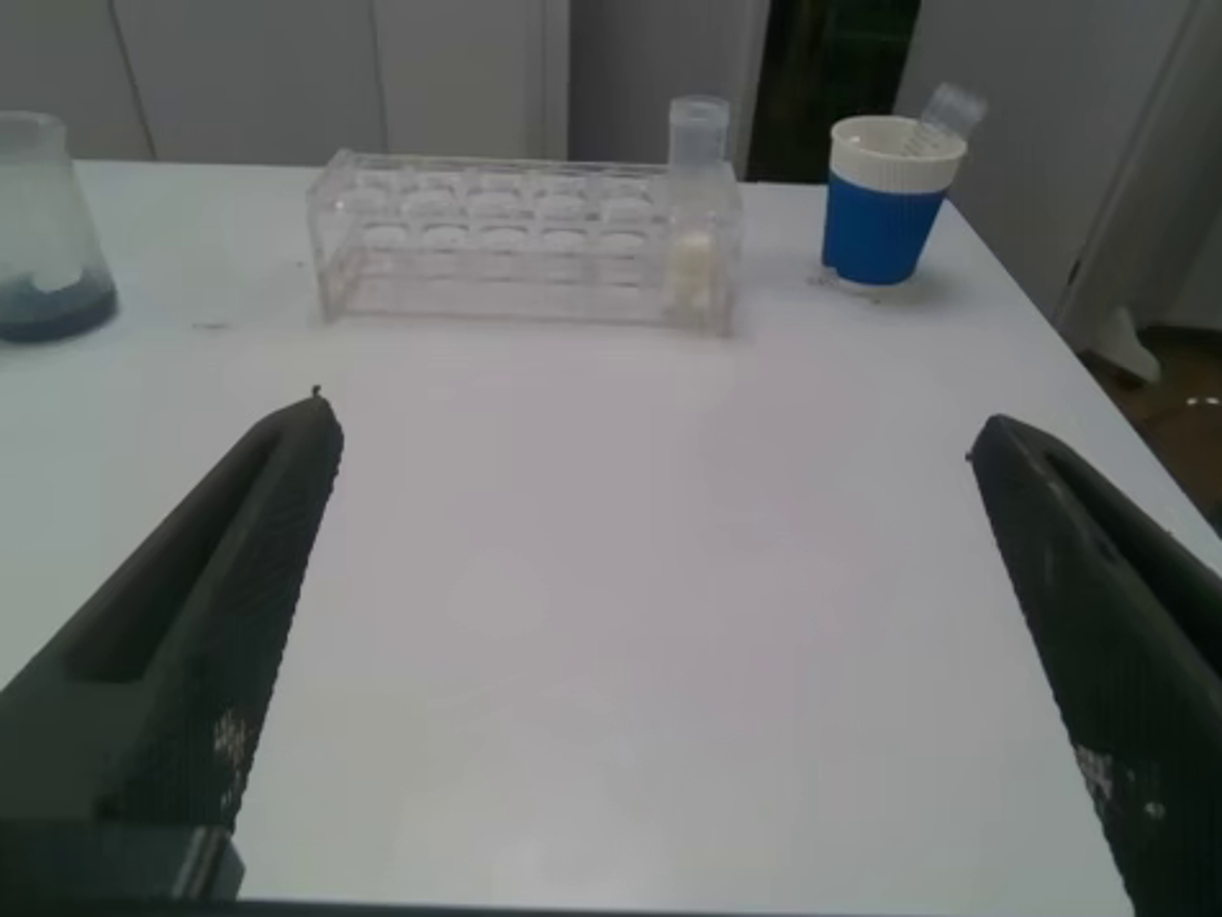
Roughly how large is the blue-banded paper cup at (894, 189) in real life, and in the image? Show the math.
True size ≈ 10.4 cm
Edge pixels: (887, 284), (901, 118)
Apparent size = sqrt((901 - 887)^2 + (284 - 118)^2) = 167 px
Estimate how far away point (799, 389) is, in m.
0.439
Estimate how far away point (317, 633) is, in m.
0.309
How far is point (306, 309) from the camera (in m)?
0.492
